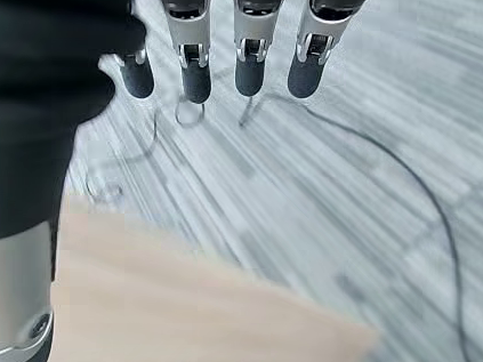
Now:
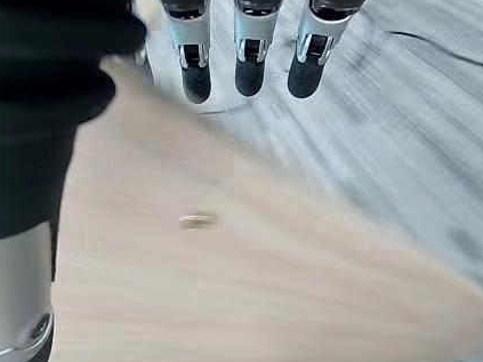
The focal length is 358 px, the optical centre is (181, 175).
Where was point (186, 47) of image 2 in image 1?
on the gripper
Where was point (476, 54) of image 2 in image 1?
[337, 116]
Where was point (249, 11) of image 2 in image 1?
on the gripper
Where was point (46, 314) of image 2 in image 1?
on the gripper
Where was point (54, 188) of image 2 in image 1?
on the gripper
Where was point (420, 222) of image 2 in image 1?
[309, 268]
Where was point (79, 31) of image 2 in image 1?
on the gripper
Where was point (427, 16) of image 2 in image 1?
hidden
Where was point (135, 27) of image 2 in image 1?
on the gripper
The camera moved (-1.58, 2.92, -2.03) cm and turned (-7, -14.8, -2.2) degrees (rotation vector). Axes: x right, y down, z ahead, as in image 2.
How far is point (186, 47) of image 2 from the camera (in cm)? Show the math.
Match in image 1: it moves with the camera, so can't triangulate
Depth ≈ 15.6 cm
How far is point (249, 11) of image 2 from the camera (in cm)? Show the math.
Match in image 1: it moves with the camera, so can't triangulate
Depth ≈ 14.8 cm
